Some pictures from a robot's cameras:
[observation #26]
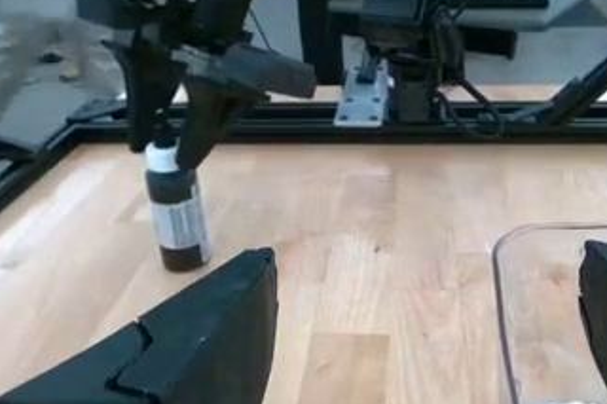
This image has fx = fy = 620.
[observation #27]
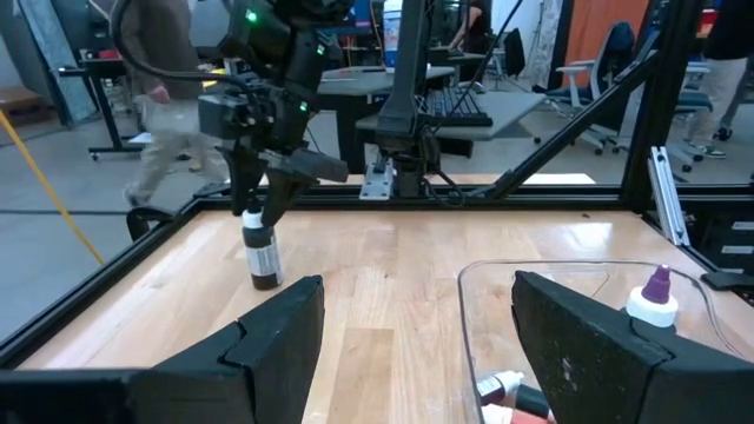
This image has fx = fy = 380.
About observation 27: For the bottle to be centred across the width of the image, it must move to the right.
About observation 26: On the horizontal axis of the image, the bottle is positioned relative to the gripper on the left.
